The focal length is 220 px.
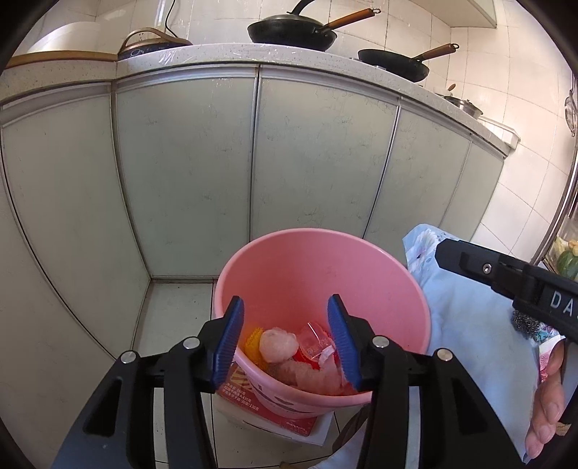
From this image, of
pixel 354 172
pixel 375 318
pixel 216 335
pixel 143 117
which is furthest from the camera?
pixel 354 172

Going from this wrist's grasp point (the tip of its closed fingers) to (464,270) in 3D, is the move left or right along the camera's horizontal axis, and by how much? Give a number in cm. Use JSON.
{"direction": "right", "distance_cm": 10.0}

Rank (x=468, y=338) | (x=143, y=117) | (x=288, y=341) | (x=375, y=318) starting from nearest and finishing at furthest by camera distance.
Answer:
(x=468, y=338), (x=375, y=318), (x=288, y=341), (x=143, y=117)

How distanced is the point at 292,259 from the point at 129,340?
57.6cm

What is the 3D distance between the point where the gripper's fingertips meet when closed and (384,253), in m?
0.19

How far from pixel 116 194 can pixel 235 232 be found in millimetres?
378

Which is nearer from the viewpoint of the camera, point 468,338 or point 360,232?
point 468,338

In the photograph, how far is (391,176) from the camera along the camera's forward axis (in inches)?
24.78

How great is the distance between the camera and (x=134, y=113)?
38.3 cm

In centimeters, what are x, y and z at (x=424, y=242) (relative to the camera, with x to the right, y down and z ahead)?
(23.8, -0.5, 33.6)

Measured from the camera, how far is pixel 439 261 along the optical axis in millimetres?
114

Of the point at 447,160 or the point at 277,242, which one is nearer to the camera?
the point at 277,242

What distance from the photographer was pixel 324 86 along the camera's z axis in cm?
43.9

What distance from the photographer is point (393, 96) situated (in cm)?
46.5

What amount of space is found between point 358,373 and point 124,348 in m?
0.67

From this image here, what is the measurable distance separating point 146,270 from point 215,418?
55.8 centimetres

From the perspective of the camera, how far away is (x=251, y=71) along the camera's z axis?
0.39 m

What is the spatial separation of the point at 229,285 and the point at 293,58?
49.8cm

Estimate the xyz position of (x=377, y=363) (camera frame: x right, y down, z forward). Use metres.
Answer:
(0.033, 0.044, 0.069)

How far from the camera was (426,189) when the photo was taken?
67.8 cm

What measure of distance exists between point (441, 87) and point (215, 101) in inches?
54.22

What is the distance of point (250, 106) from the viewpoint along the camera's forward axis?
44.9 cm

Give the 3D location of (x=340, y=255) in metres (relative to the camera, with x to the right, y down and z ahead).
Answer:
(0.074, 0.015, 0.309)

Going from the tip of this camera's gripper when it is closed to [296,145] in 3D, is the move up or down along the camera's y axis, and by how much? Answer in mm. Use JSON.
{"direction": "up", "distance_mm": 289}

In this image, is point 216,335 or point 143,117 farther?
point 143,117

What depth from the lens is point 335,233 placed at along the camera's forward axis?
0.30 metres

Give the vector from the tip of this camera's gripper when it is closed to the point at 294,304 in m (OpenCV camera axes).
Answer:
(0.012, 0.061, 0.217)
